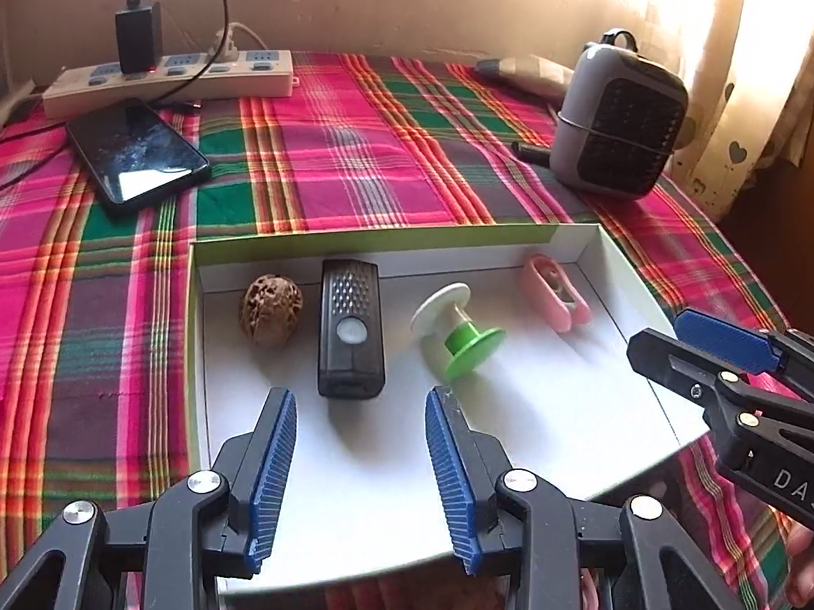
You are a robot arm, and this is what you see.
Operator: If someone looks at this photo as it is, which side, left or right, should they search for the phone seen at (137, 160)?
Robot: left
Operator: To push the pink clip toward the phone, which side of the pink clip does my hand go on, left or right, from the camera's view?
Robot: right
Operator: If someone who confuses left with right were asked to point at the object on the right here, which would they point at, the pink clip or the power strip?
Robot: the power strip
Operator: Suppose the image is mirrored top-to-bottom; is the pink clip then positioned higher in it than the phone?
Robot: yes
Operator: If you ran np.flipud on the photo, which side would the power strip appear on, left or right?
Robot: left
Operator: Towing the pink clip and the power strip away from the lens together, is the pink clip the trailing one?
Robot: yes
